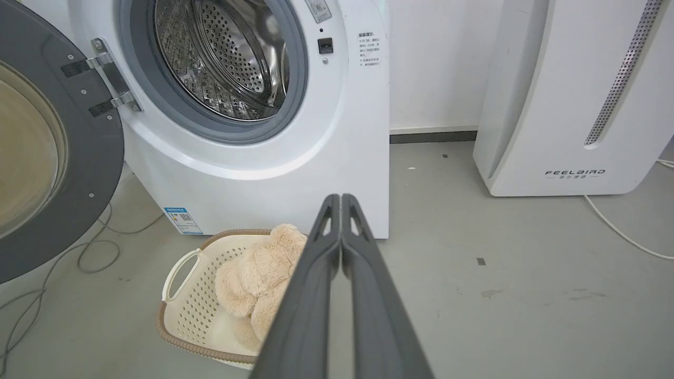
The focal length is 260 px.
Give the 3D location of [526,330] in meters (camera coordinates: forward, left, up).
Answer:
(0.486, -0.367, -0.277)

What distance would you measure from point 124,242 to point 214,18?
74.6cm

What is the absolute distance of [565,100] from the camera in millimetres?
528

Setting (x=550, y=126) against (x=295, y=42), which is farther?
(x=550, y=126)

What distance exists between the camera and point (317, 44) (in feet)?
1.329

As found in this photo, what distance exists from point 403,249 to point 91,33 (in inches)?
30.83

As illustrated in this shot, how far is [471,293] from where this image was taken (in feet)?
1.830

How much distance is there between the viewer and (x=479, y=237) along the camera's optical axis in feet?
2.173

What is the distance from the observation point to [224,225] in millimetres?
708

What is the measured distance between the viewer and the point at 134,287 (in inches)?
26.86

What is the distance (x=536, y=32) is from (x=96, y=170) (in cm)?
89.1

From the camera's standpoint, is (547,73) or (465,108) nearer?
(547,73)

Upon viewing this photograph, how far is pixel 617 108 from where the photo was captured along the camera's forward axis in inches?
20.55

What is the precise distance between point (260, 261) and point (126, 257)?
573mm

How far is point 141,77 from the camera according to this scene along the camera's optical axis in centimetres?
48.0

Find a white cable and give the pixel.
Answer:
(622, 235)

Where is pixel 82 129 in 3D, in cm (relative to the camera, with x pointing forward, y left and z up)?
(44.2, 44.8, 10.3)
